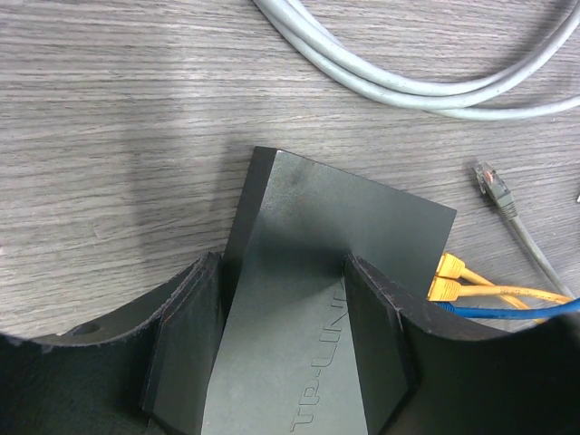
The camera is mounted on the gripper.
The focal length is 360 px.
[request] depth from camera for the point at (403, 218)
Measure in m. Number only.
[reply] 0.156
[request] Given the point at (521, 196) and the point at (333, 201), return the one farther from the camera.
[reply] point at (521, 196)
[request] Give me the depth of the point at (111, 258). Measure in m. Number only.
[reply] 0.136
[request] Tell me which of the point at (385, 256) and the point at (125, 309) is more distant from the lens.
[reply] point at (385, 256)
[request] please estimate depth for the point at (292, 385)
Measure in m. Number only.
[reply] 0.153
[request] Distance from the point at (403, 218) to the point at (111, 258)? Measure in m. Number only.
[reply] 0.121
